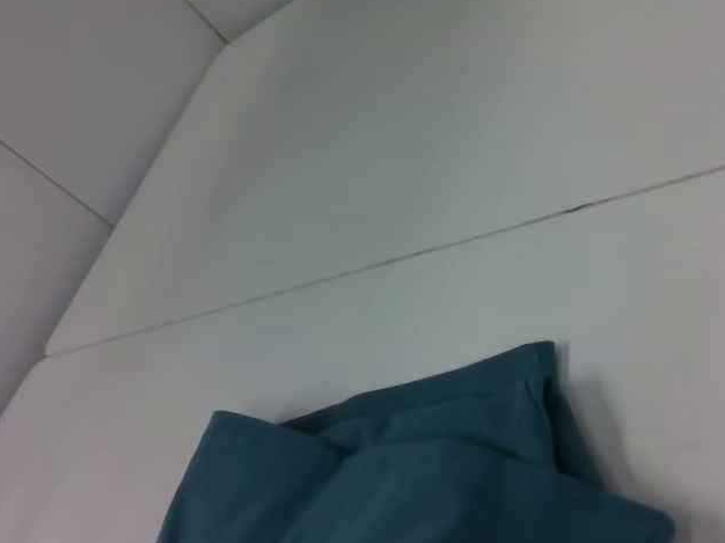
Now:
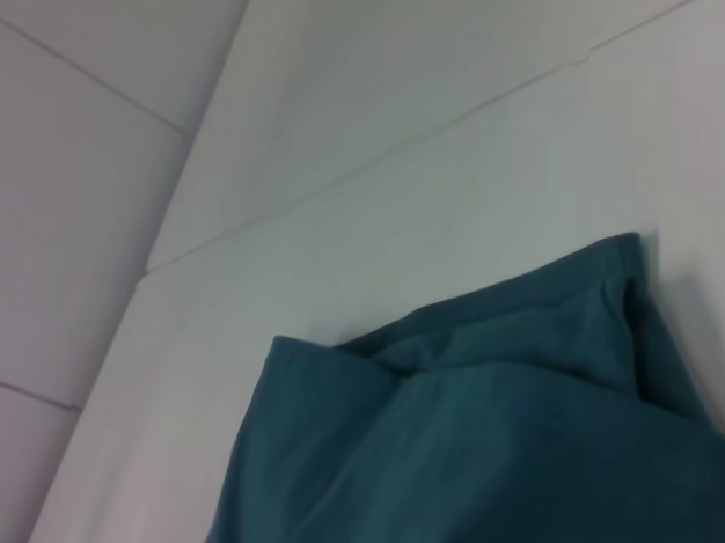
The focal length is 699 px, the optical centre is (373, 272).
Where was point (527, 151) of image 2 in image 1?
[403, 317]
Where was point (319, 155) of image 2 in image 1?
[229, 275]
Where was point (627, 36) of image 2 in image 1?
[489, 237]
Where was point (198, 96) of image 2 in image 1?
[124, 188]
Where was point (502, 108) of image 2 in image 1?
[388, 272]
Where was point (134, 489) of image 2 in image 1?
out of view
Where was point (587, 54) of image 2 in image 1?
[458, 244]
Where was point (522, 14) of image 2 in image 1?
[415, 193]
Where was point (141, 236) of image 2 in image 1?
[46, 318]
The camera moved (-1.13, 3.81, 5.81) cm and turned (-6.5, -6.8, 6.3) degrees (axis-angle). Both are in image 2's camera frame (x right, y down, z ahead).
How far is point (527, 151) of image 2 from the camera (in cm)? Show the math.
In image 1: (403, 317)
Lens distortion: small
Corrected for the turn = (403, 317) rotated by (6.5, 6.8, -6.3) degrees = (487, 230)
Disparity in y = 230 - 151 = 79 px
Pixels from centre = 230 - 272 = -42 px
Depth = (focal length * move down - pixels from centre * move ahead) / disparity = (699 * 3.81 - (-42) * 5.81) / 79 = (2663.19 - (-244.02)) / 79 = 2907.21 / 79 = 36.8 cm
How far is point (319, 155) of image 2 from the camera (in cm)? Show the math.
In image 1: (229, 275)
Lens distortion: small
Corrected for the turn = (229, 275) rotated by (6.5, 6.8, -6.3) degrees = (310, 207)
Disparity in y = 207 - 155 = 52 px
Pixels from centre = 207 - 272 = -65 px
Depth = (focal length * move down - pixels from centre * move ahead) / disparity = (699 * 3.81 - (-65) * 5.81) / 52 = (2663.19 - (-377.65)) / 52 = 3040.84 / 52 = 58.5 cm
